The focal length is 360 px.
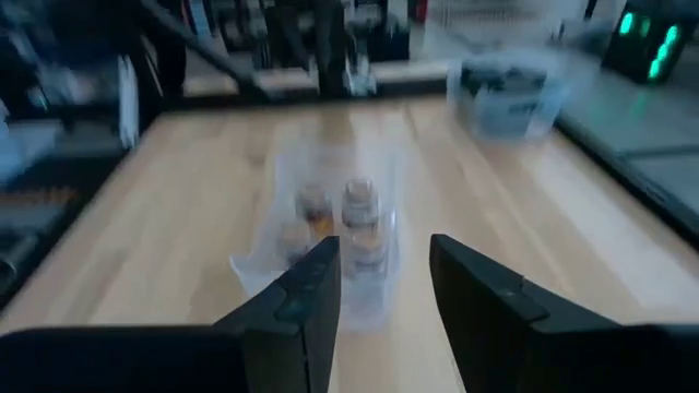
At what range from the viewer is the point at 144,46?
641 mm

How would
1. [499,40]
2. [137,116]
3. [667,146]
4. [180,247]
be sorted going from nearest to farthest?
[180,247]
[137,116]
[667,146]
[499,40]

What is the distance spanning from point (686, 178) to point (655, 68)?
1.503m

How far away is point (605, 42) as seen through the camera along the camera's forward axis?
339.2 centimetres

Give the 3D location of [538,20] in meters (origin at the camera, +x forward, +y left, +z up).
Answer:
(3.903, -2.125, 1.953)

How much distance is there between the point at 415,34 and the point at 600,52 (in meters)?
1.796

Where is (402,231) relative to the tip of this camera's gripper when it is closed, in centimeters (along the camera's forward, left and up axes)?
(30.1, -5.3, -2.3)

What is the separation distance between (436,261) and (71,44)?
800 millimetres

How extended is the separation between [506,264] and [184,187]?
1.387 feet

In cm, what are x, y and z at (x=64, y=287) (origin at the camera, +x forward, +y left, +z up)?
(36.3, 29.2, -9.5)

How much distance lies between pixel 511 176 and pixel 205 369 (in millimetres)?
514

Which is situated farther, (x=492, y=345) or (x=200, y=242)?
(x=200, y=242)

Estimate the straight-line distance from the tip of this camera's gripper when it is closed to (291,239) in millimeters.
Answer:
231

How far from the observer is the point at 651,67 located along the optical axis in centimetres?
281.6

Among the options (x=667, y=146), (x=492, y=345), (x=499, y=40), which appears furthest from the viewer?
(x=499, y=40)

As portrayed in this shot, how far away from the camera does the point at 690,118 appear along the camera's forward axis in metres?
2.374

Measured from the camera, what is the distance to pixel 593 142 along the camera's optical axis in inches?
20.39

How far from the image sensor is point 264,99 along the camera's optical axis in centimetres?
70.2

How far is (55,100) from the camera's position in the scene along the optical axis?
0.682 metres

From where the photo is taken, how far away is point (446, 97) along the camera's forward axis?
27.81 inches

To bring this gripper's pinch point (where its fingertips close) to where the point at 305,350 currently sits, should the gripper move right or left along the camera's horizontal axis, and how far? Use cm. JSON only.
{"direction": "left", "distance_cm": 1.8}

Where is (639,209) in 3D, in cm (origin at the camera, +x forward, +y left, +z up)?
(42.5, -35.3, -1.6)

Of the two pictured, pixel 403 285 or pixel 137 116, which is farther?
pixel 137 116

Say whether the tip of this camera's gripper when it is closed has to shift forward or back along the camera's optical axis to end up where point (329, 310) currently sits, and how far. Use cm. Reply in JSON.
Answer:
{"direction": "back", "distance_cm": 2.8}

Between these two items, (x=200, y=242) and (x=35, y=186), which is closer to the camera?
(x=200, y=242)

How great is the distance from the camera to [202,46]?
65.2 cm

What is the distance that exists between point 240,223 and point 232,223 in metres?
0.011
